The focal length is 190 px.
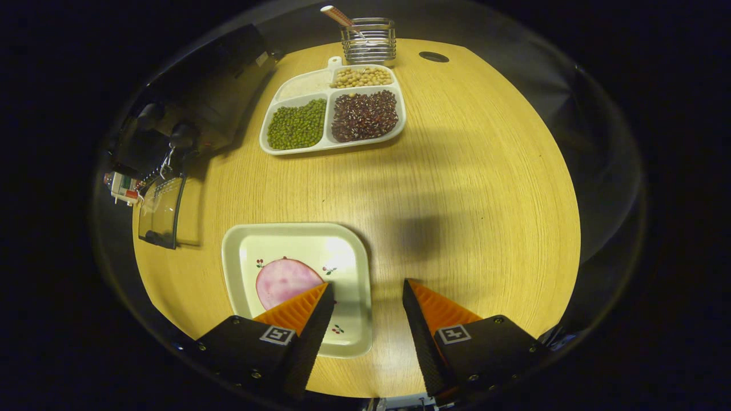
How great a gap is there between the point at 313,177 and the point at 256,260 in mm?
108

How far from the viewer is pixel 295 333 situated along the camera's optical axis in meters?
0.064

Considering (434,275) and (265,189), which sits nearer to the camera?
(434,275)

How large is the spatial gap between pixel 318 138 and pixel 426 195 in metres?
0.112

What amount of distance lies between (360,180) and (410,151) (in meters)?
0.055

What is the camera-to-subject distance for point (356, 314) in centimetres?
13.2

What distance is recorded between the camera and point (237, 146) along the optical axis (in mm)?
180

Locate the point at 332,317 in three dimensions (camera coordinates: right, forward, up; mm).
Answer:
(-30, 133, -109)

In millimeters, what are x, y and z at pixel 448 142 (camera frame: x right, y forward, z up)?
(79, 152, 72)

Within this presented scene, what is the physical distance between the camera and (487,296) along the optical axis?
0.123 meters

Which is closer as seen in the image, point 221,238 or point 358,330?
point 358,330

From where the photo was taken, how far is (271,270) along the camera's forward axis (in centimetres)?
14.4

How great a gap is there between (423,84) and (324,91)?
12.3cm

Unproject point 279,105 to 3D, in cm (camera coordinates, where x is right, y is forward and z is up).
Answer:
(-10.3, 16.6, 14.1)

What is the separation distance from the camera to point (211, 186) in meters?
0.177

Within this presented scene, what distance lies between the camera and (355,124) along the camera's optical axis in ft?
0.490

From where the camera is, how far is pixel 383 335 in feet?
0.416

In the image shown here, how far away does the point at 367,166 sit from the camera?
155 millimetres

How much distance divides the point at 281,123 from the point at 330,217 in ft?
0.430

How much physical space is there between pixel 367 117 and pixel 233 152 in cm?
17.7
